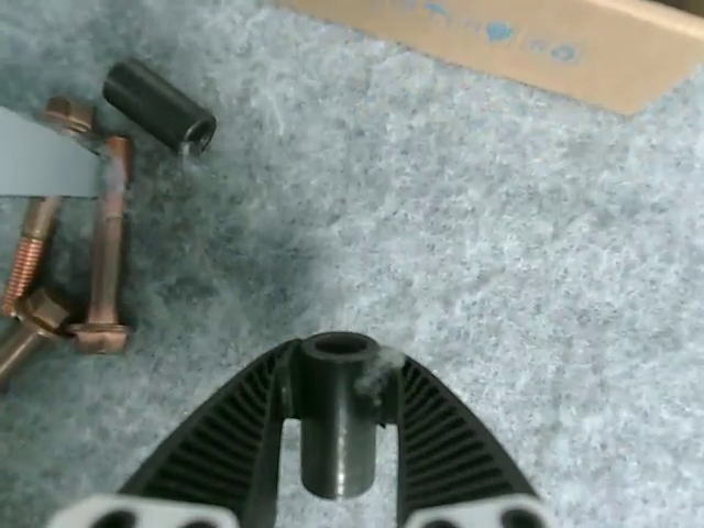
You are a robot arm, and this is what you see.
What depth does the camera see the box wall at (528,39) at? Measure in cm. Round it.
16
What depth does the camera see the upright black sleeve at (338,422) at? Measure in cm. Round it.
11
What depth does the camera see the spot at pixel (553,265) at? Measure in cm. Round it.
18
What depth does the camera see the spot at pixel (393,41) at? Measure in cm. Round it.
19
